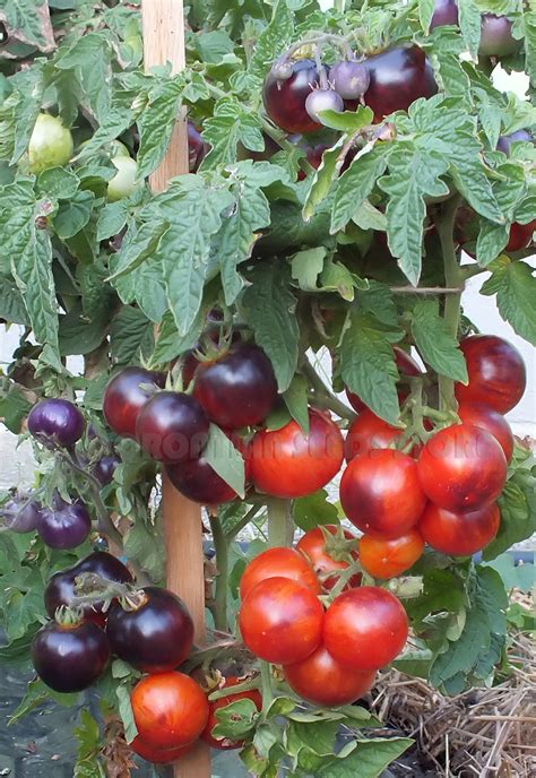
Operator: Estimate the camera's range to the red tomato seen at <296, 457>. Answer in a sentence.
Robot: From the viewpoint of this photo, the red tomato seen at <296, 457> is 0.852 metres away.
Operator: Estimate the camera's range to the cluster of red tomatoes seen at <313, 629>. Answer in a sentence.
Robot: From the viewpoint of this photo, the cluster of red tomatoes seen at <313, 629> is 0.848 metres away.
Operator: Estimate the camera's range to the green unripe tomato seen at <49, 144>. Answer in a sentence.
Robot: From the viewpoint of this photo, the green unripe tomato seen at <49, 144> is 0.943 metres away.
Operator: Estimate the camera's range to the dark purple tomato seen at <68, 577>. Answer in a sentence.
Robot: From the viewpoint of this photo, the dark purple tomato seen at <68, 577> is 0.974 metres away.
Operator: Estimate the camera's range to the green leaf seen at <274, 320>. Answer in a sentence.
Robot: From the viewpoint of this photo, the green leaf seen at <274, 320> is 0.821 metres away.
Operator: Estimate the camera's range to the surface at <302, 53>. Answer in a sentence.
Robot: From the viewpoint of this photo, the surface at <302, 53> is 0.803 metres away.
